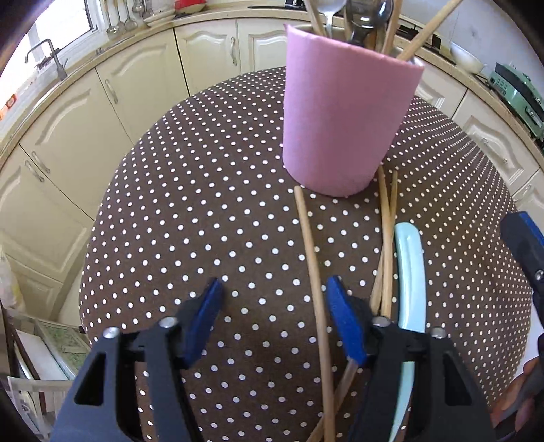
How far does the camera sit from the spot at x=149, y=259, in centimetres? Close to 13.6 cm.
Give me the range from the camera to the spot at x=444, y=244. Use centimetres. Approximately 13.9 cm.
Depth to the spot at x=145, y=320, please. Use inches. 4.6 in, roughly.
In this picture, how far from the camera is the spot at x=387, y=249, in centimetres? Roughly 13.0 cm from the viewpoint.
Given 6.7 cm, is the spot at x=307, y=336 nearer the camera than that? no
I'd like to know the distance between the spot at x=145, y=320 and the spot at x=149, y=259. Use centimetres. Roughly 4.6 cm in a straight line.
